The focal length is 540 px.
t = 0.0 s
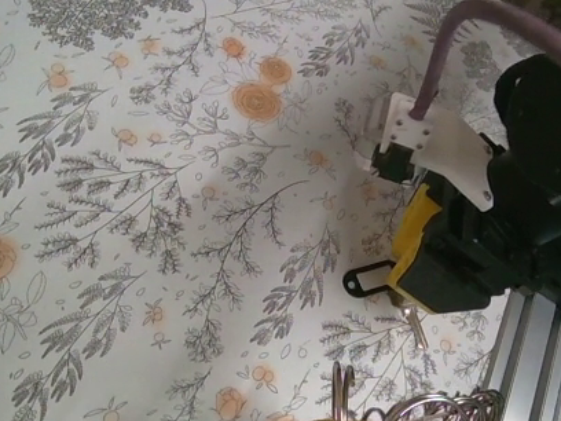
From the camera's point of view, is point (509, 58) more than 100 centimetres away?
no
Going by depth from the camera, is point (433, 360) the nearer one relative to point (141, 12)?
yes
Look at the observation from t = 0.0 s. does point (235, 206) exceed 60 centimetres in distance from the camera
no
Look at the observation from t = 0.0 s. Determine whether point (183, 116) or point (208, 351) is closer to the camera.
point (208, 351)
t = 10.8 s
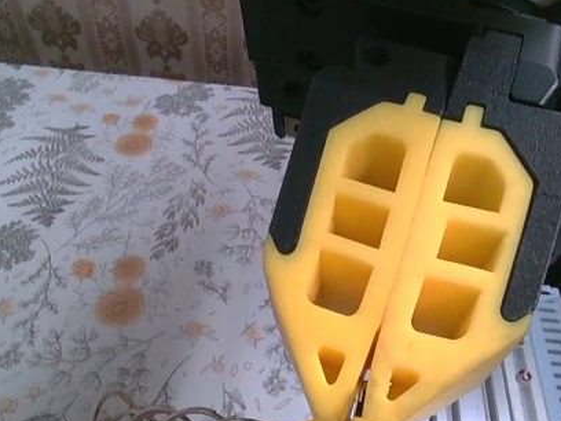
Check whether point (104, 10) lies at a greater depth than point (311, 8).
yes
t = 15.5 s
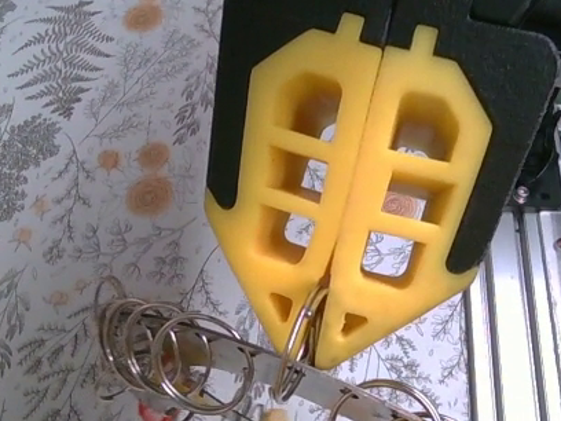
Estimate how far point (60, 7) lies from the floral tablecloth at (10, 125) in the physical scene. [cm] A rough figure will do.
16 centimetres
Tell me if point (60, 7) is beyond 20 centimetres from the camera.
yes
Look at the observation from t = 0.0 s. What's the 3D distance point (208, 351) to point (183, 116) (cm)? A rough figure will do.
18 centimetres
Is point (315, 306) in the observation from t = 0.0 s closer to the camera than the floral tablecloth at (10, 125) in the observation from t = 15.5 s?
yes
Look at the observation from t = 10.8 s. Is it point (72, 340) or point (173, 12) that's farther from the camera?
point (173, 12)
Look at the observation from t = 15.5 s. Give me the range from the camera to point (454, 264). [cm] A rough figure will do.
9 centimetres
